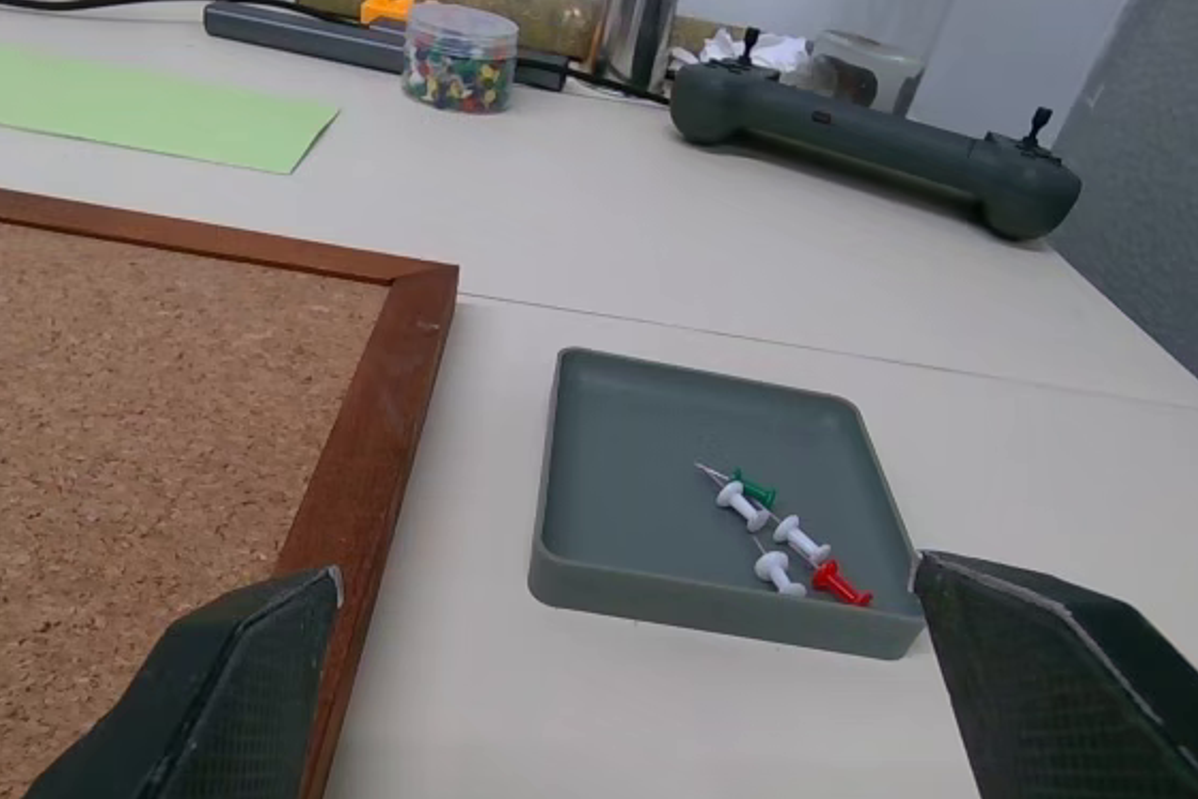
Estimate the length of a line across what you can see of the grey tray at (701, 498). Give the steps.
Physical size ≈ 9.7 cm
Opposite edges: (542, 473), (907, 532)
Size in pixels = sqrt((907 - 542)^2 + (532 - 473)^2) = 370 px
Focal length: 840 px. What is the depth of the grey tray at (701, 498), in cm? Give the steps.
Distance = focal length * physical size / size in pixels = 840 * 9.7 / 370 = 22.0 cm
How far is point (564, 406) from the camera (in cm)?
23.5
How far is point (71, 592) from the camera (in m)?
0.151
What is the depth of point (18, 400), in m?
0.191
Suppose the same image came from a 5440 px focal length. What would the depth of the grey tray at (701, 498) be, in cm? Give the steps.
Distance = focal length * physical size / size in pixels = 5440 * 9.7 / 370 = 142.6 cm
